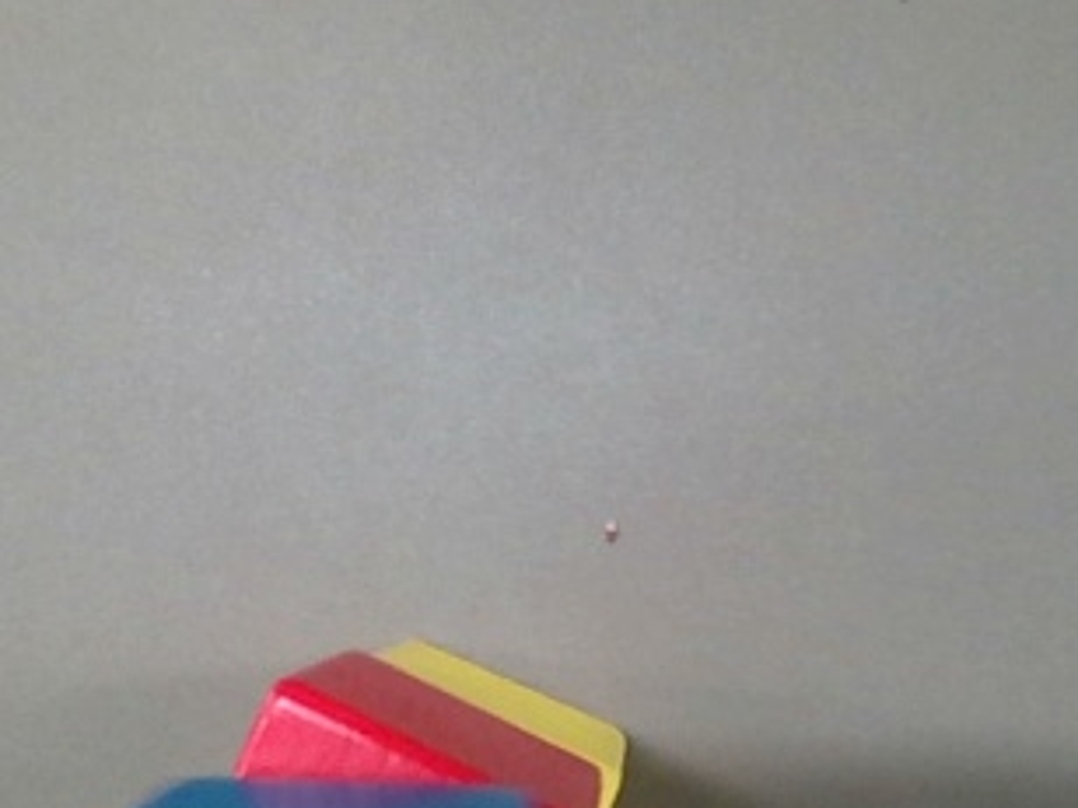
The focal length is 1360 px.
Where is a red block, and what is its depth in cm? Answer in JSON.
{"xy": [348, 718], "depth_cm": 19.1}
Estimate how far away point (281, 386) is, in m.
0.295
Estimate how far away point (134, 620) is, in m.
0.298
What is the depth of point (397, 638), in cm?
28.7
